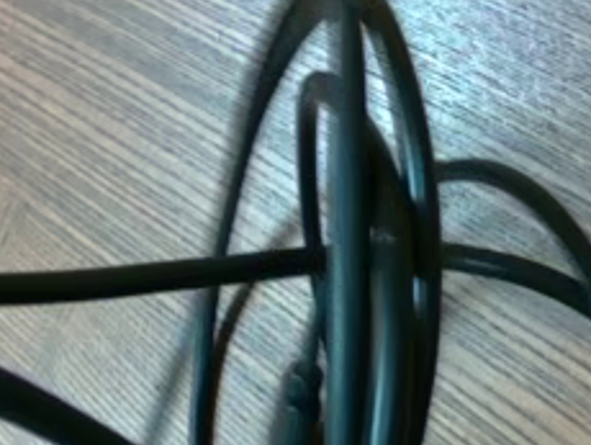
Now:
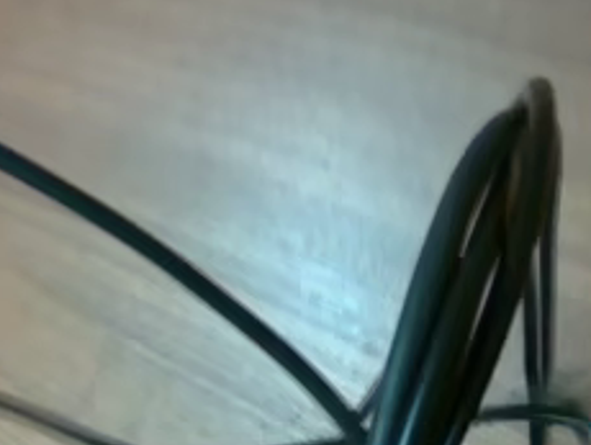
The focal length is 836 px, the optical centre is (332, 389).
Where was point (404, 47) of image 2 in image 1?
out of view
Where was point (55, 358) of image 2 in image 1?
out of view
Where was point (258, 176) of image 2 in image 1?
out of view
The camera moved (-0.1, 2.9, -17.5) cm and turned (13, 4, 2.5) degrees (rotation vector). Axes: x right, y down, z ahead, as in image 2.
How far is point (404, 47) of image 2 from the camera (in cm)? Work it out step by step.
In image 1: out of view, so can't triangulate
Depth by eye ≈ 36.0 cm
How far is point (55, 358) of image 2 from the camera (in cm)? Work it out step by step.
In image 1: out of view, so can't triangulate
Depth by eye ≈ 43.0 cm
